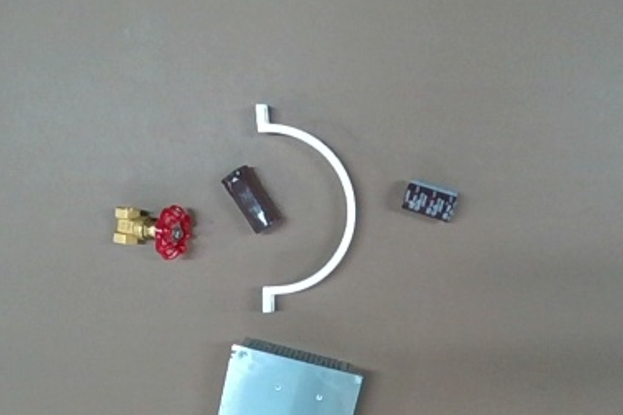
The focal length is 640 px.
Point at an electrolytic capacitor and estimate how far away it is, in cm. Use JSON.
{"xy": [250, 200], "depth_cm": 61.4}
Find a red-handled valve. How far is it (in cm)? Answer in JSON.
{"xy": [159, 228], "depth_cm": 60.0}
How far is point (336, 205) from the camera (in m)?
0.628
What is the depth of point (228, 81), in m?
0.612
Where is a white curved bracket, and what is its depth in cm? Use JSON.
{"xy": [349, 212], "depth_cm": 61.1}
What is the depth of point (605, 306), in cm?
63.2
